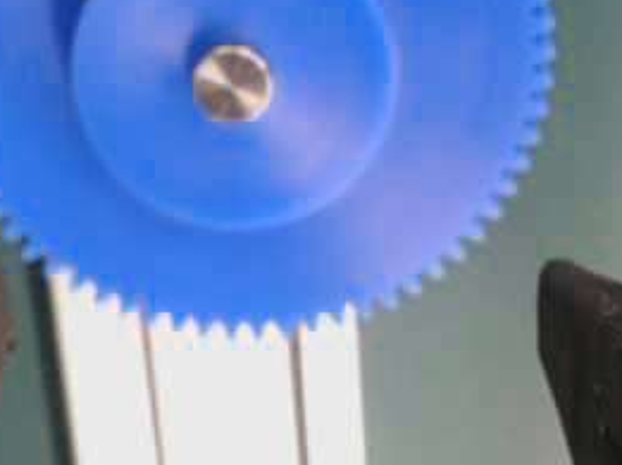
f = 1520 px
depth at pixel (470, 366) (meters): 0.343
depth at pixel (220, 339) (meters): 0.311
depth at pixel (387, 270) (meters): 0.258
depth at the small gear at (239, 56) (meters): 0.231
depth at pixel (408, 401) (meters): 0.346
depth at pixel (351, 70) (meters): 0.236
